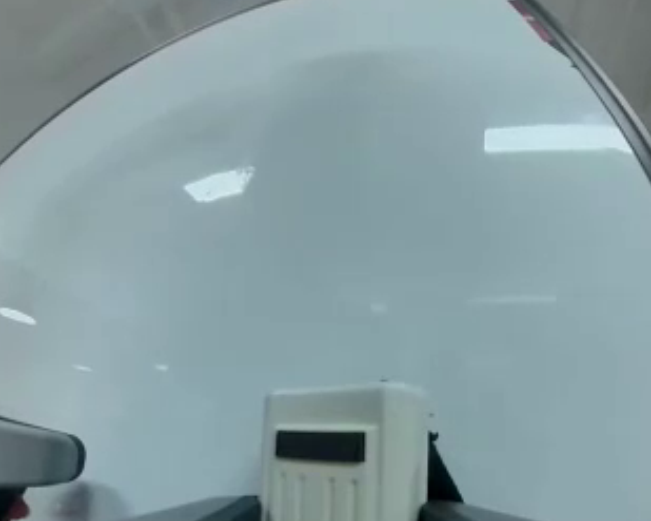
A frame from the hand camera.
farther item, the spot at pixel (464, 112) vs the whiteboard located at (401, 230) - the spot at pixel (464, 112)
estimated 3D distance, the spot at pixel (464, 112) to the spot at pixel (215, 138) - 21 cm
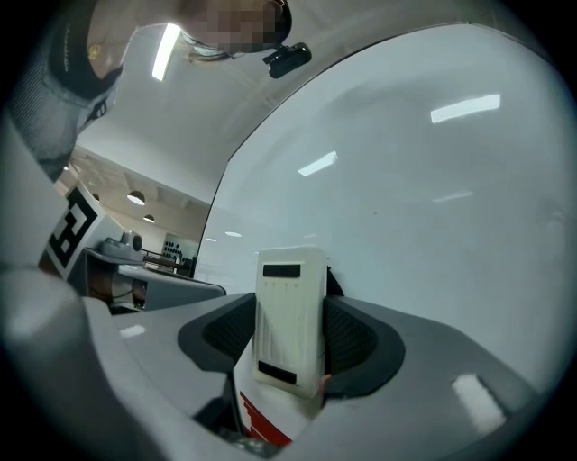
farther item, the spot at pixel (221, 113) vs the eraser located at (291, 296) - the spot at pixel (221, 113)
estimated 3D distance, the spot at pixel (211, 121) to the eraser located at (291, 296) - 331 cm
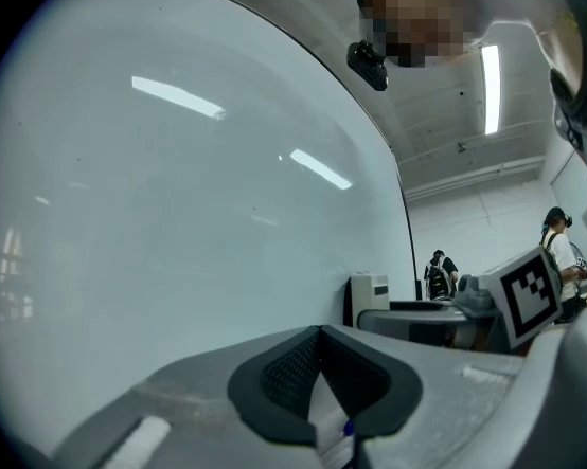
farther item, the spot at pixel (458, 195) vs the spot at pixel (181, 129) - the spot at pixel (458, 195)
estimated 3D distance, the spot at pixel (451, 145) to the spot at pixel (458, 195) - 99 cm
